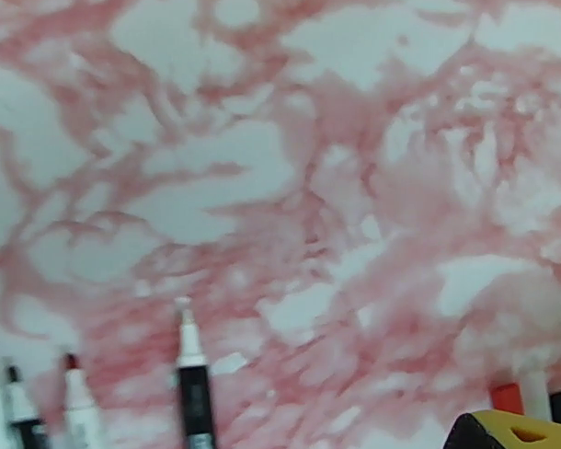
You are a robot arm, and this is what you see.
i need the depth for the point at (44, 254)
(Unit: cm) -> 27.6 centimeters
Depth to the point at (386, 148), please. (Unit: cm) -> 34.1 centimeters
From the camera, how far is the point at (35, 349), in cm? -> 26.4 centimeters
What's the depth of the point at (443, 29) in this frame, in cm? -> 37.8 centimeters
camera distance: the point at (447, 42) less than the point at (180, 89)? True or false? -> false
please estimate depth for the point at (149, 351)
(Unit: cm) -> 27.8 centimeters
